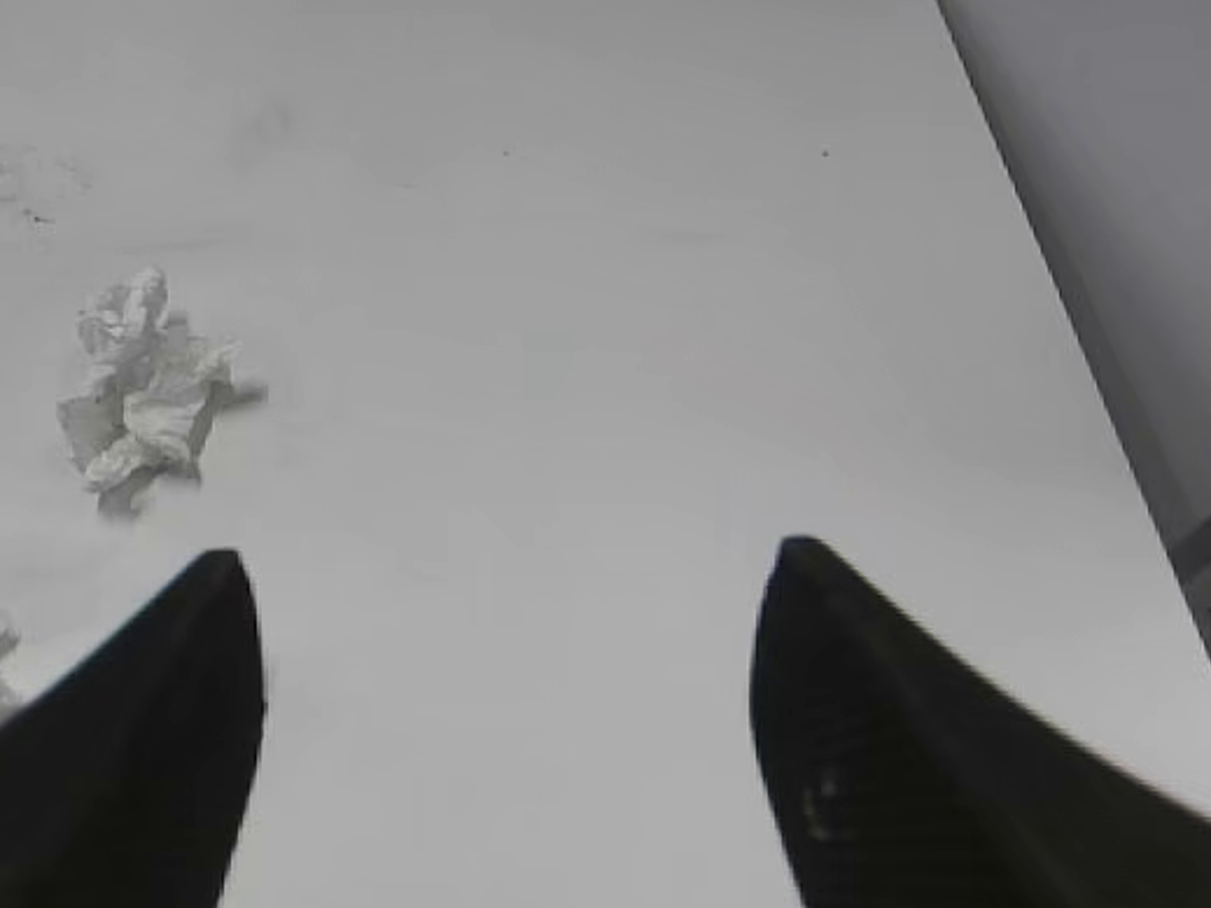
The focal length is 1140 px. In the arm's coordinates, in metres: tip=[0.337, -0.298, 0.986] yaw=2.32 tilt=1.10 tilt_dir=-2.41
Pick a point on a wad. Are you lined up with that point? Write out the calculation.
Wad: at (138, 381)
Going straight down, the gripper lands: below the picture
Error right in the picture ≈ -0.107 m
Error up in the picture ≈ 0.179 m
Picture right, in the arm's axes = (cos(yaw), sin(yaw)) = (cos(2.32), sin(2.32)) = (-0.681, 0.732)
Picture up, in the arm's axes = (-sin(yaw), cos(yaw)) = (-0.732, -0.681)
Move = error right × picture right + error up × picture up = -0.107 × (-0.681, 0.732) + 0.179 × (-0.732, -0.681) = (-0.058, -0.200) m
New position = tip + move = (0.337, -0.298) + (-0.058, -0.200) = (0.279, -0.498) m
Distance to move = √((-0.058)² + (-0.200)²) = 0.208 m
Lined up (within 0.02 m)? 0.208 ≥ 0.02, so no
